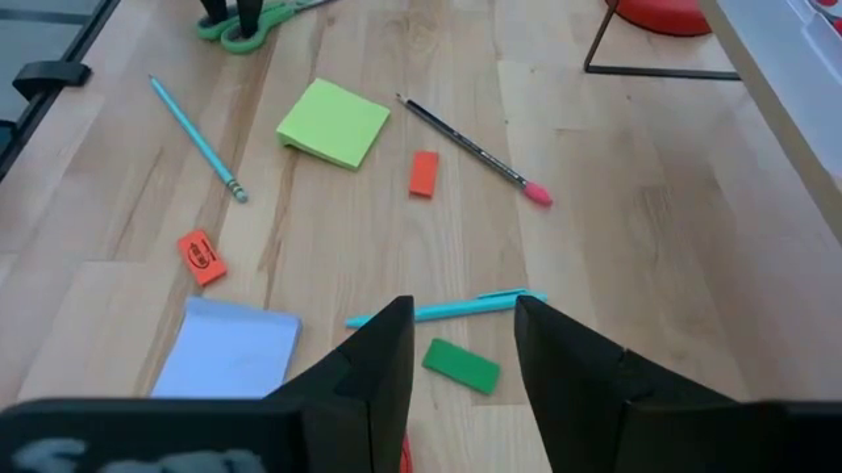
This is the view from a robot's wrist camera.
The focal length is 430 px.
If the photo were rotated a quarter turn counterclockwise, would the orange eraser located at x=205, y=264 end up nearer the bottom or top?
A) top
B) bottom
B

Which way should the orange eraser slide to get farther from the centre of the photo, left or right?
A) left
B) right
A

